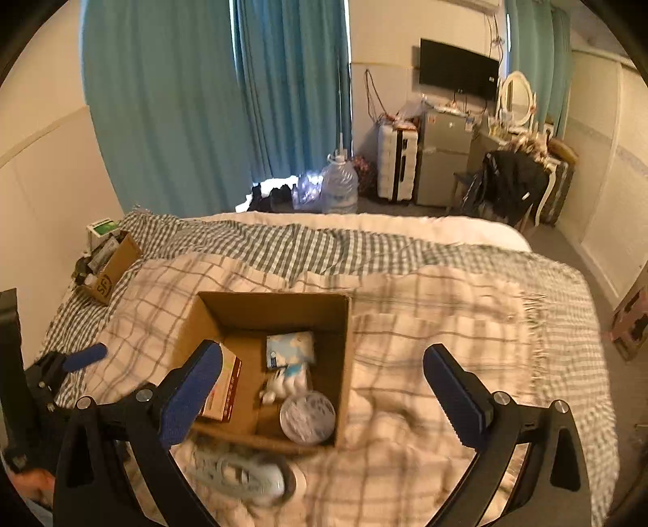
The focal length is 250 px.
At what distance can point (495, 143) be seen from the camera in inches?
56.90

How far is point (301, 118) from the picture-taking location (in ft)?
6.286

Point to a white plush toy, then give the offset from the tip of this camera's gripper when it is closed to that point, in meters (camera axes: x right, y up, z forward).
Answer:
[284,381], offset (-0.057, -0.113, 0.186)

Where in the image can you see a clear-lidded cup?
[308, 412]

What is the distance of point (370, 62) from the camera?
59.16 inches

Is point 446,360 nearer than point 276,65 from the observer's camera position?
Yes

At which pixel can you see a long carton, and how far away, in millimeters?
[225, 385], 312 millimeters

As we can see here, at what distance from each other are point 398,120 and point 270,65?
119.3 cm

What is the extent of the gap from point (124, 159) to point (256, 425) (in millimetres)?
1126

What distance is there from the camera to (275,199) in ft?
6.993

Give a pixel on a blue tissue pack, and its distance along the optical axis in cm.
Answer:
[290, 347], 35.9 cm

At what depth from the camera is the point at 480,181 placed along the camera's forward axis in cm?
111.4

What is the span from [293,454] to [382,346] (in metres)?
0.206

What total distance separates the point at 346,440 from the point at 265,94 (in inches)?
93.36

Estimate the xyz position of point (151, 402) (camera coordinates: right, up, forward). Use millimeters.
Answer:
(-57, -43, 59)

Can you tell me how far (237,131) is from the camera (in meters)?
1.753

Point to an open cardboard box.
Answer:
(344, 324)

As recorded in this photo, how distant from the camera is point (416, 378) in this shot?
0.307 m

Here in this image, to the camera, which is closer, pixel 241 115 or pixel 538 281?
pixel 538 281

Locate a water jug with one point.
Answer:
(338, 183)

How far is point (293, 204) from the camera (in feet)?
6.595

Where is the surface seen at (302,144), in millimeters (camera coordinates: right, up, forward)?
(-210, 1178, 2100)

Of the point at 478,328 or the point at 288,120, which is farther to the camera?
the point at 288,120
